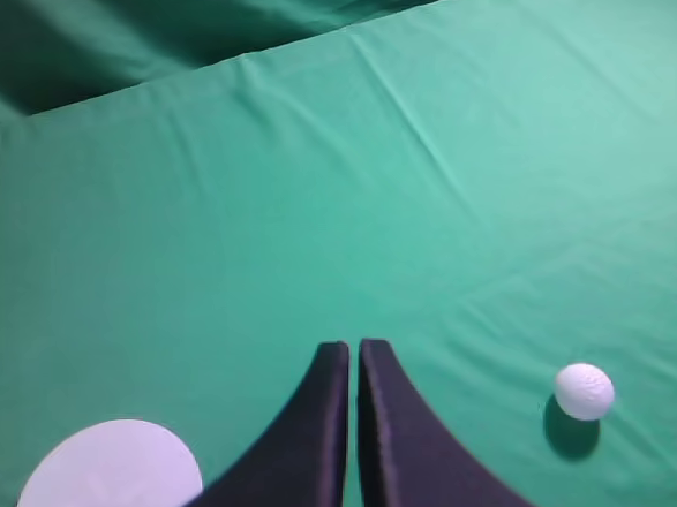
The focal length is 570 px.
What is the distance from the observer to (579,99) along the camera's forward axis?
1.981 ft

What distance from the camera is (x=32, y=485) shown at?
39.1 centimetres

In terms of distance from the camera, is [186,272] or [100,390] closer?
[100,390]

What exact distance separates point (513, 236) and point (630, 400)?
0.527 feet

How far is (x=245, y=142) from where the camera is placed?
575mm

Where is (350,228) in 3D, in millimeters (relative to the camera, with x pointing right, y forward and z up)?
(11, 518, 23)

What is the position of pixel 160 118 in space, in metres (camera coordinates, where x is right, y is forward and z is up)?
(-0.185, 0.593, 0.142)

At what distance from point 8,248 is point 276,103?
289 millimetres

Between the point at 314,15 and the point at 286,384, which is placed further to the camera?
the point at 314,15

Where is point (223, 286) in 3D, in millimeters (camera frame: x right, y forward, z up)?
(-98, 487, -28)

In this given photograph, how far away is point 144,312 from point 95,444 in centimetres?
10.8

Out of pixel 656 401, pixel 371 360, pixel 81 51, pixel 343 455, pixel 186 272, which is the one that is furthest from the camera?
pixel 81 51

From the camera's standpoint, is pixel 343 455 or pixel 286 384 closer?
pixel 343 455

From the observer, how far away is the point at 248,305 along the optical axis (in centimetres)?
47.7

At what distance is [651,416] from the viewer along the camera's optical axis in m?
0.425

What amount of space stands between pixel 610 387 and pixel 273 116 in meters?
0.400

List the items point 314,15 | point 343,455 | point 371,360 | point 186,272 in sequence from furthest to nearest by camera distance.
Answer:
1. point 314,15
2. point 186,272
3. point 371,360
4. point 343,455

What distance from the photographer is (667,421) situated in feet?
1.390

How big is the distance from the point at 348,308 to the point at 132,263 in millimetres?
194

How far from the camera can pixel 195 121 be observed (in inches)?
23.23

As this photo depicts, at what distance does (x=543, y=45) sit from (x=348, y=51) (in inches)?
8.88

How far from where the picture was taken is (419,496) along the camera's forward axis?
0.068 meters

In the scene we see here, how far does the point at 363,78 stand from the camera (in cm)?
62.3
